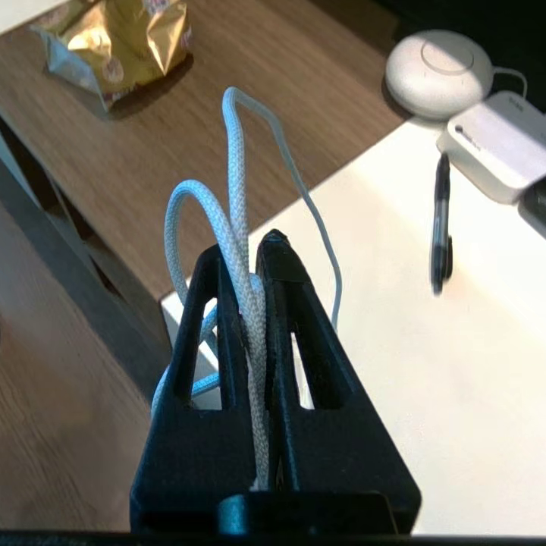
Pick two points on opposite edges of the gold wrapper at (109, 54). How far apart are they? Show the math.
Actual size ≈ 13.9 cm
Edges: (46, 54), (186, 54)
Size in pixels = 186 − 46 = 140 px
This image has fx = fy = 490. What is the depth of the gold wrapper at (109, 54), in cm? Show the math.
Distance = focal length × actual size ÷ size in pixels = 490 × 13.9 ÷ 140 = 48.6 cm
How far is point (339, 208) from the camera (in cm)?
44.3
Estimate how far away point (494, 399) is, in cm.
36.8
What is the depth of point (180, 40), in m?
0.48
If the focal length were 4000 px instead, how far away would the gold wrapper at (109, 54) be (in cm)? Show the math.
Distance = focal length × actual size ÷ size in pixels = 4000 × 13.9 ÷ 140 = 397.1 cm
